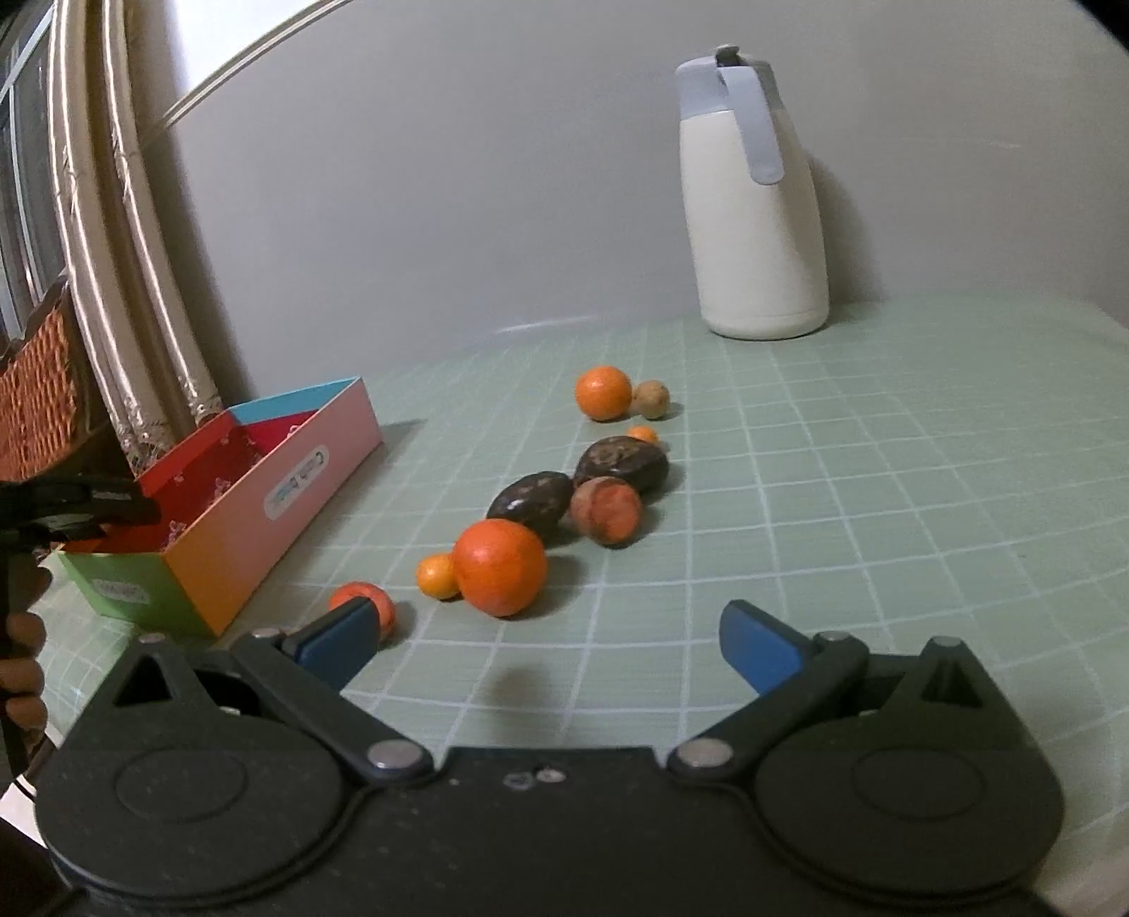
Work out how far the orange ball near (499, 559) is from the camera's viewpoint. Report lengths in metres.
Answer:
0.203
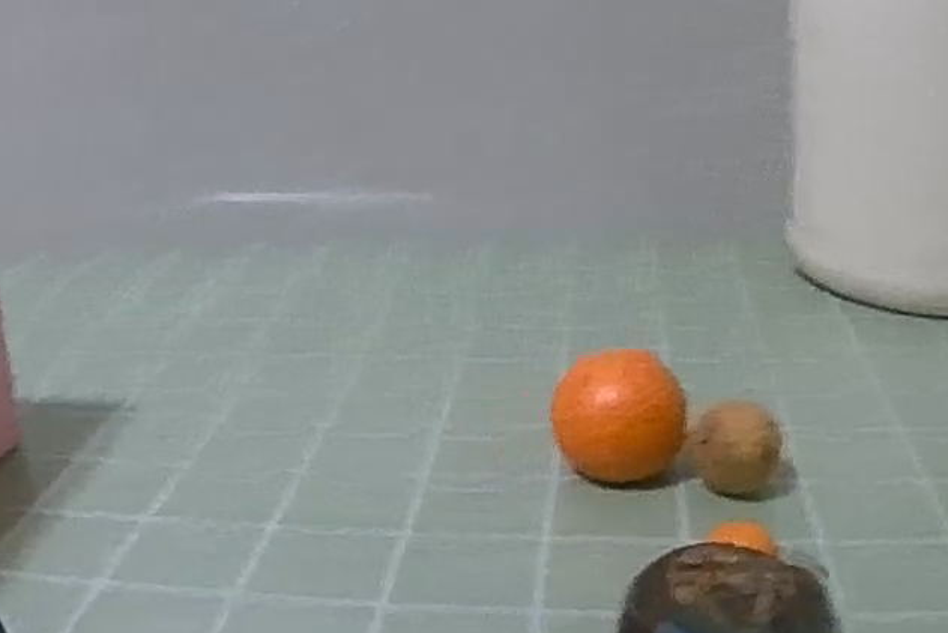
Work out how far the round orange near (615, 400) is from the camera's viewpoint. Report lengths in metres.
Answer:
0.304
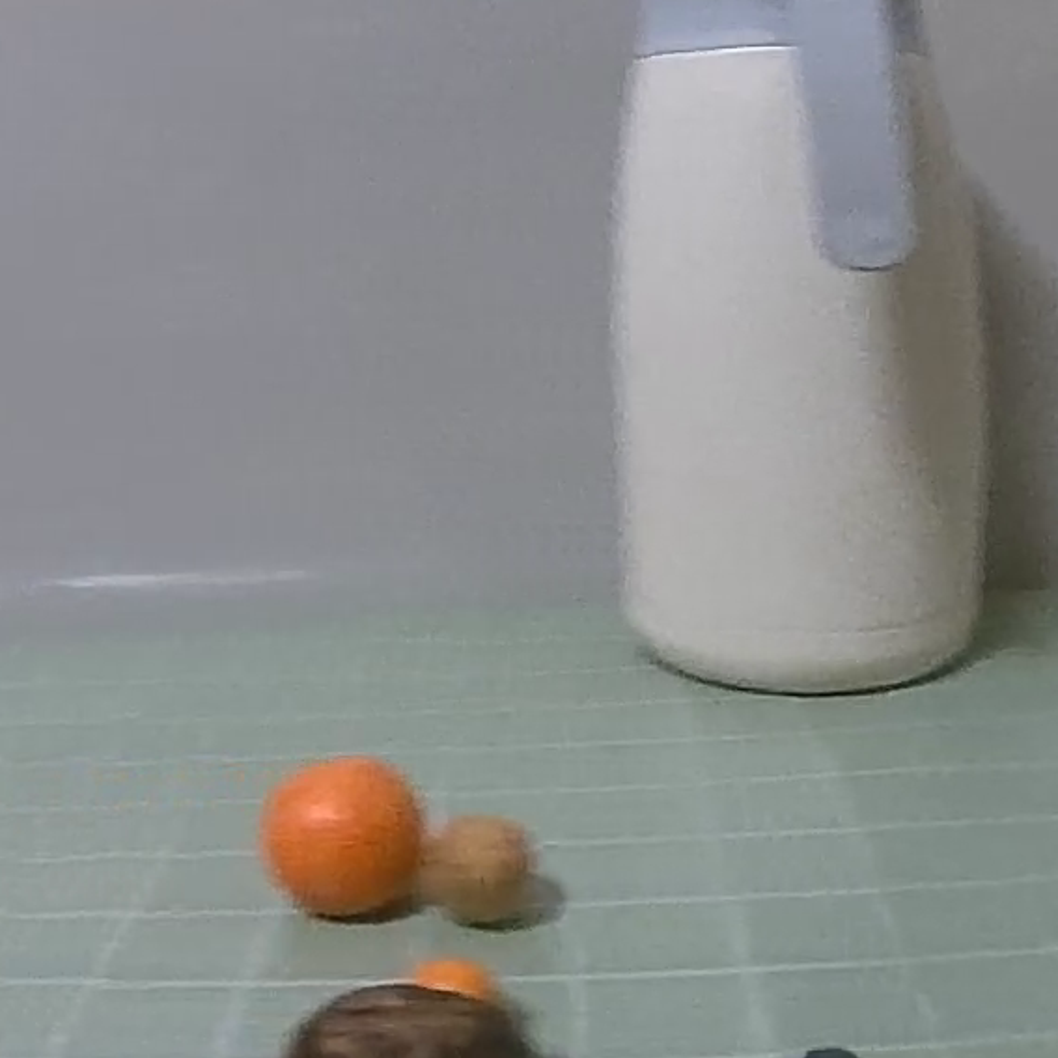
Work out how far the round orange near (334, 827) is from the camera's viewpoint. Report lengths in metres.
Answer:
0.330
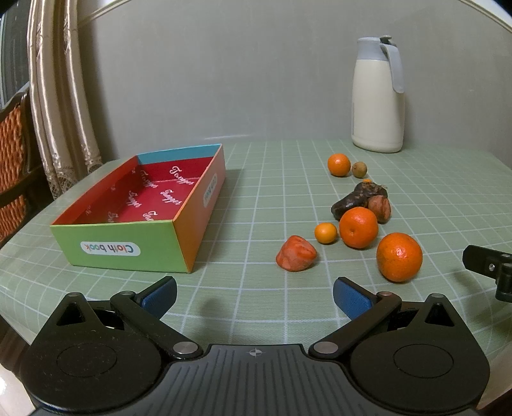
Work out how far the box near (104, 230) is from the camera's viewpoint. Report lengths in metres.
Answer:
0.189
